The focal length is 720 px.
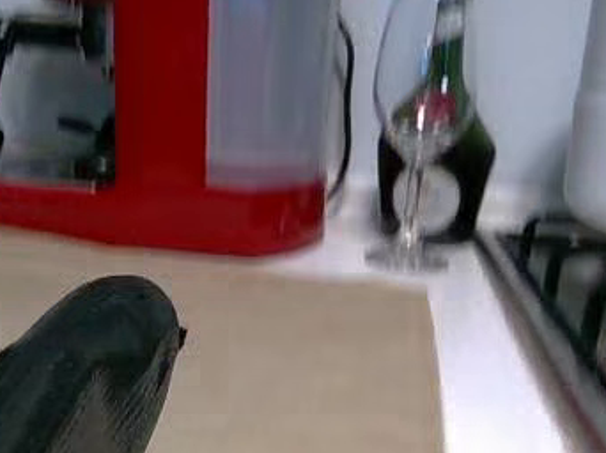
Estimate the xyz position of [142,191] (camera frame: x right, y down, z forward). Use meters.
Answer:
(-0.109, -0.023, 0.495)

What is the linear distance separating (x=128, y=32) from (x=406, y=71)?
0.697 ft

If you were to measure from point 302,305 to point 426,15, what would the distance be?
286 mm

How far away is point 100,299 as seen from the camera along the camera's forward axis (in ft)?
0.289

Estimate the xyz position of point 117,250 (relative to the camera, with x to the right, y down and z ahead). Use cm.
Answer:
(-12.6, 1.7, 49.5)

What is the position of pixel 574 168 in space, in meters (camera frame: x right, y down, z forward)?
(0.194, -0.041, 0.506)

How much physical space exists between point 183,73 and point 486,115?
0.958ft

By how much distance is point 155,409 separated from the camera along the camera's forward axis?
0.321 feet

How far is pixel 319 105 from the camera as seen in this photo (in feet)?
1.725

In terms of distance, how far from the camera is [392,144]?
0.539 metres

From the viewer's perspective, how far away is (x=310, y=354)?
334 mm

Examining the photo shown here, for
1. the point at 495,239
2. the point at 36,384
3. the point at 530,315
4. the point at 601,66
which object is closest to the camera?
the point at 36,384

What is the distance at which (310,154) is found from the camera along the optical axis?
524 mm

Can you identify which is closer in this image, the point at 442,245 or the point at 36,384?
the point at 36,384

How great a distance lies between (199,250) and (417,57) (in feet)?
0.755

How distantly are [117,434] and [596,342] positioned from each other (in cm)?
30.7

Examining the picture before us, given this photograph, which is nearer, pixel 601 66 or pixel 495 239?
pixel 601 66

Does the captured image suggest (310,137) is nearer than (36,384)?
No

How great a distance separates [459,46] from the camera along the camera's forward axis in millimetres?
563

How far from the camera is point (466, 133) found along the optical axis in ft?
1.814

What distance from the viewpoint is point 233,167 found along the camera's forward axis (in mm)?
489

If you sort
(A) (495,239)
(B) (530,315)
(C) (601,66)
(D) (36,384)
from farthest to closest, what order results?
(A) (495,239) > (C) (601,66) > (B) (530,315) > (D) (36,384)

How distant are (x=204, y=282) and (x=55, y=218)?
0.451ft
